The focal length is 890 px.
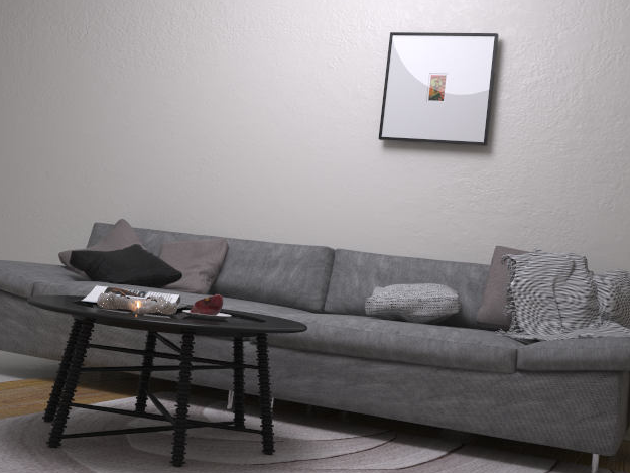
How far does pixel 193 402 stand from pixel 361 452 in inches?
37.6

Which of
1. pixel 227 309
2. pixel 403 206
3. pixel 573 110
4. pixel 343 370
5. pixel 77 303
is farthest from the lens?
pixel 403 206

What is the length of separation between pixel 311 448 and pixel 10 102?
3.58 m

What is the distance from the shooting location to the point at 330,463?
2.96 m

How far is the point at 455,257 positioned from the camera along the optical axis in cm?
454

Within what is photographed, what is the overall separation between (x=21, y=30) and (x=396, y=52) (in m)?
2.57

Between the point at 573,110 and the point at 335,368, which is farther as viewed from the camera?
the point at 573,110

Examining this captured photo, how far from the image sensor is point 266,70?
16.5 ft

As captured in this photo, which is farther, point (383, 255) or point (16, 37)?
point (16, 37)

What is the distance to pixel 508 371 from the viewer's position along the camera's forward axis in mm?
3261

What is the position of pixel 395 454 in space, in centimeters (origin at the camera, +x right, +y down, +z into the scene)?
(29, 78, 322)

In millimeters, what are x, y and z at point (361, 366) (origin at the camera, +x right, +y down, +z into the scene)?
(181, 504, 3480)

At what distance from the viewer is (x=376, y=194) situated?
4.73m

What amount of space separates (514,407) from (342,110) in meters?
2.15

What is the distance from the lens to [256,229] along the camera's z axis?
4993mm

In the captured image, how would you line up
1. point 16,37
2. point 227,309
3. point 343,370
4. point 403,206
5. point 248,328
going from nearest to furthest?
point 248,328 → point 343,370 → point 227,309 → point 403,206 → point 16,37

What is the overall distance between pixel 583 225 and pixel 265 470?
225 cm

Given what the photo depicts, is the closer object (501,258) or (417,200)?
(501,258)

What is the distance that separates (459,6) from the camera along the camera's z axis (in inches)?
182

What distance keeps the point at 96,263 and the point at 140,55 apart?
159 cm

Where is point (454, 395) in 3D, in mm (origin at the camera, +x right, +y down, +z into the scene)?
(518, 592, 3330)

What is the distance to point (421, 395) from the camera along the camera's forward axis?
3379 millimetres

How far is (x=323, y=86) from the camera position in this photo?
4.90m
